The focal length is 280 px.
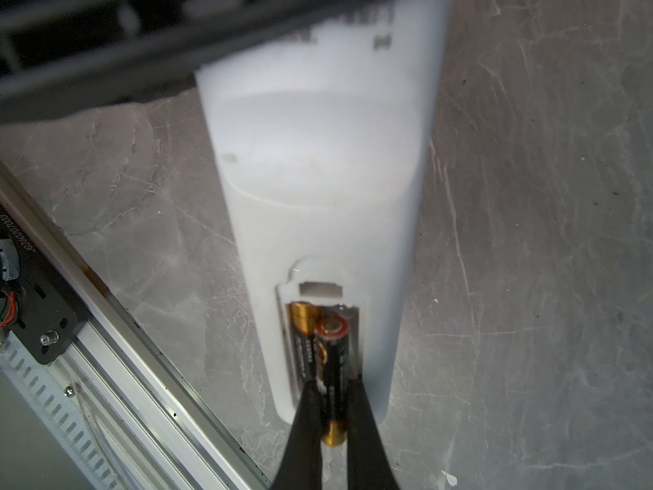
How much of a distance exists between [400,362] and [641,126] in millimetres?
205

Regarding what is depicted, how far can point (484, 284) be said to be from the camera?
0.183 m

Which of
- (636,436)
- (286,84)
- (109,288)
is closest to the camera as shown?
(286,84)

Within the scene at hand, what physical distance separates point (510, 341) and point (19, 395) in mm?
456

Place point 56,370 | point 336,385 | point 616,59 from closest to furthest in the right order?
point 336,385 < point 616,59 < point 56,370

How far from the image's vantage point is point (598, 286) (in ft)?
0.550

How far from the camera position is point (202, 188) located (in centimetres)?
22.4

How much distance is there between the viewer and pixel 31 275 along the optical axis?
0.266 meters

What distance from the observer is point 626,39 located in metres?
0.149

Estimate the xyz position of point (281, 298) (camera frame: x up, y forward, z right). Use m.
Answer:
(-0.014, 0.078, -0.012)

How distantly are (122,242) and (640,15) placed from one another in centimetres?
39.1

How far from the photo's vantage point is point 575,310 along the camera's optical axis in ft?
0.565

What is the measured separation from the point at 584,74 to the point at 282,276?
0.214 meters

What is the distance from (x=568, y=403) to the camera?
180mm

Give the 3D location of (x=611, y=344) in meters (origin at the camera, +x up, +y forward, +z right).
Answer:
(-0.060, 0.170, 0.185)

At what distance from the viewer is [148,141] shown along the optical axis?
230 mm

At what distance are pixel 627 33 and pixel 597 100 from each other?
3.6 centimetres

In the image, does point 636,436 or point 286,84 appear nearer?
point 286,84

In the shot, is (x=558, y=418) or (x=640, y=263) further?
(x=558, y=418)

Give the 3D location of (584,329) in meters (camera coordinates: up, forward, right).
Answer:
(-0.051, 0.172, 0.169)

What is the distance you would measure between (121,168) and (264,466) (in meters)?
0.265

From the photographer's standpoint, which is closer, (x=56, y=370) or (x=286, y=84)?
(x=286, y=84)

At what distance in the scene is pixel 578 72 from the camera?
6.16 inches
